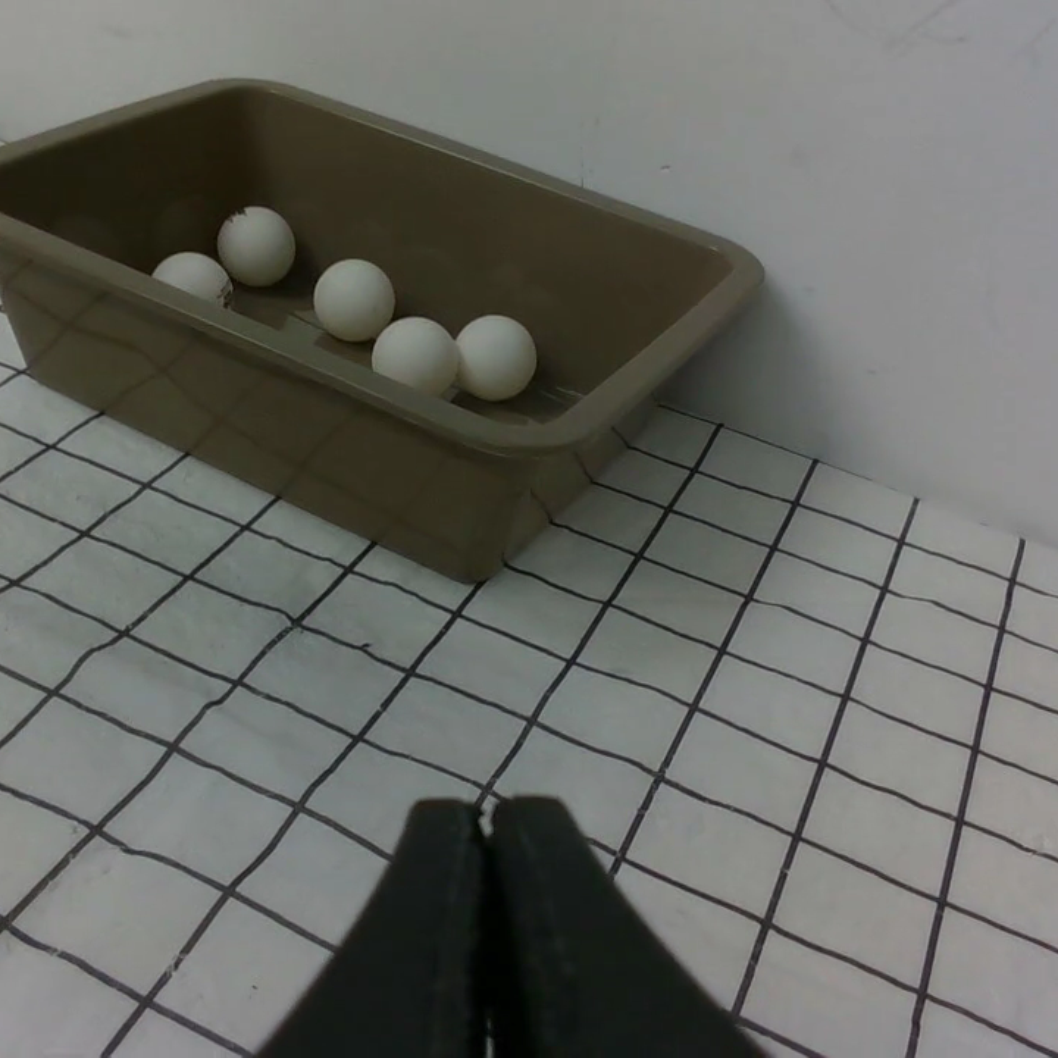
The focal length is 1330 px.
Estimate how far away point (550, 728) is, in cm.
46.6
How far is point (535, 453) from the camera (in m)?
0.443
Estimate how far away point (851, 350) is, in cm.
60.5
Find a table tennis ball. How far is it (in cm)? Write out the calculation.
Position in the image: (353, 299)
Opposite edges: (354, 259), (354, 341)
Size in the image = 341 - 259 = 82 px
Real size ≈ 3.9 cm
Depth = focal length × real size / size in the image = 1330 × 3.9 / 82 = 63.3 cm
